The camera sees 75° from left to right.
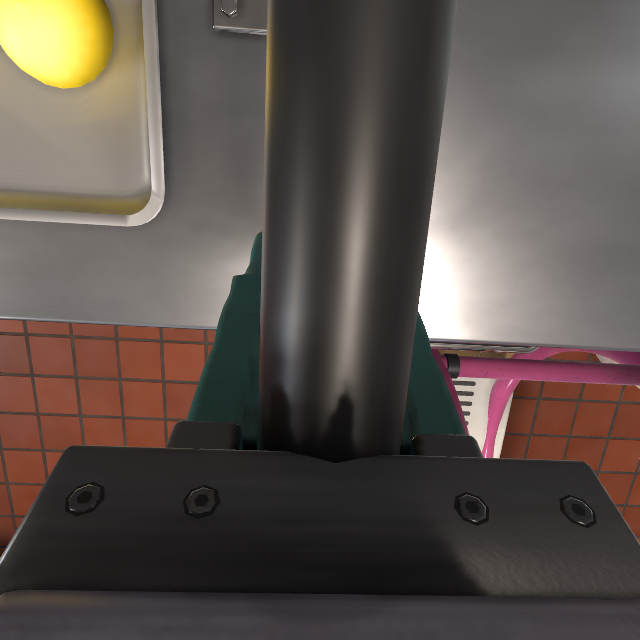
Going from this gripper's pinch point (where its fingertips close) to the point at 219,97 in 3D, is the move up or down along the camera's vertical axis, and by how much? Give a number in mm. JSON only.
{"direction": "up", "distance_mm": 126}

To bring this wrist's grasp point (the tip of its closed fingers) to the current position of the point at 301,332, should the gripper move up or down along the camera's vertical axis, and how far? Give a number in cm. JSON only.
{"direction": "down", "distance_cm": 2.9}

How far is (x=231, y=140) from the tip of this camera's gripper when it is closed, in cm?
17.5

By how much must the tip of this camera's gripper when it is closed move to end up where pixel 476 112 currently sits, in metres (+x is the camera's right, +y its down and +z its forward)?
(0.111, -0.119, 0.128)

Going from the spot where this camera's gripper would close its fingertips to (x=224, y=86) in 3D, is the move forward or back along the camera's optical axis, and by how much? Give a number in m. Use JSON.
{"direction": "forward", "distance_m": 0.120}

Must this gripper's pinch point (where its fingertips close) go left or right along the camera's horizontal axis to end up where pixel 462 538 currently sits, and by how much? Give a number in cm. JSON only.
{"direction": "right", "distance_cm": 1.9}

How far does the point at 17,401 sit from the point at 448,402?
160.4cm

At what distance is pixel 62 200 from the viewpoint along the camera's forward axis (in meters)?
0.298

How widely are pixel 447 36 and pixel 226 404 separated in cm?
7.0

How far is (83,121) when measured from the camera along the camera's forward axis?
28.7cm

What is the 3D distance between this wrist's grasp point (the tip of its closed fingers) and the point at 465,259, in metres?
0.195

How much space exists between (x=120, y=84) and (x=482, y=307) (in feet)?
1.011

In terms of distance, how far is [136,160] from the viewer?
0.295m

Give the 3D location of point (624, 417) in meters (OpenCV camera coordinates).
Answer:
(1.017, 0.326, 1.396)

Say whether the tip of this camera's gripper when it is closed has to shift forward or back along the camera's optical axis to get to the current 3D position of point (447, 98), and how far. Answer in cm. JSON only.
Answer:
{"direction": "forward", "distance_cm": 12.5}

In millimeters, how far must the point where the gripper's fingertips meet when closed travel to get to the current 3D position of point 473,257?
199

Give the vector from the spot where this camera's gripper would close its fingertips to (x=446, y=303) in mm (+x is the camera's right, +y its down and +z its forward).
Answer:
(101, 14, 167)

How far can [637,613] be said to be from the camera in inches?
1.89

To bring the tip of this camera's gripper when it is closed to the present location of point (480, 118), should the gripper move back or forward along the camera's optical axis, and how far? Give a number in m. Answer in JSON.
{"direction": "forward", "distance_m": 0.129}

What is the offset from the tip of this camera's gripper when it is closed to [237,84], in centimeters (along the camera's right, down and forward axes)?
(-5.6, -13.4, 11.9)
